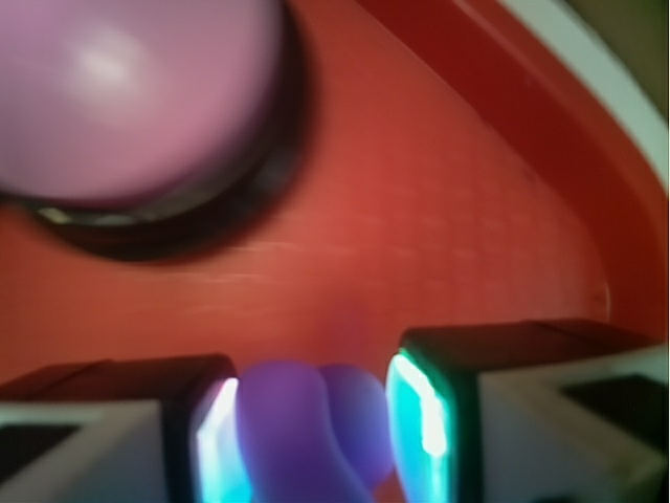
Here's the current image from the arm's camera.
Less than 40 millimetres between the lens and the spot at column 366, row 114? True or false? false
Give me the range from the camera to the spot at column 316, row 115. 86 millimetres
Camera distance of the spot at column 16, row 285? 81 millimetres
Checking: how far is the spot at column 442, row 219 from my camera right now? 86 millimetres
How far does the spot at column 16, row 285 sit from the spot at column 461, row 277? 112 millimetres
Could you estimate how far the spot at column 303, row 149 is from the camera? 85 millimetres
